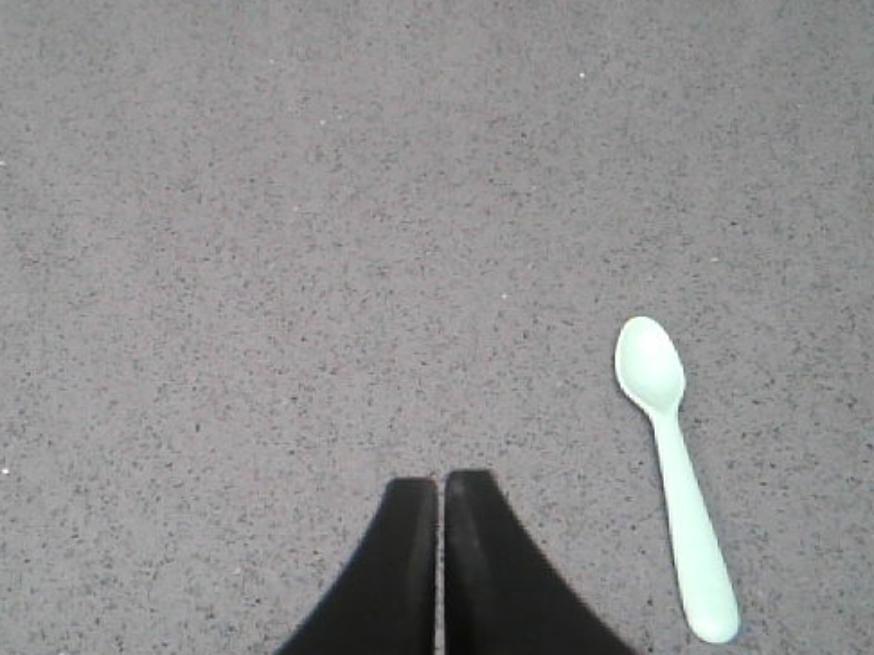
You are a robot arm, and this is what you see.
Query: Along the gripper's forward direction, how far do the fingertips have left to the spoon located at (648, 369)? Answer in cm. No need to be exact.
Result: 29 centimeters.
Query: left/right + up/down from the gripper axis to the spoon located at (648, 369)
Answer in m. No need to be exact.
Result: Right: 0.11 meters, down: 0.11 meters.
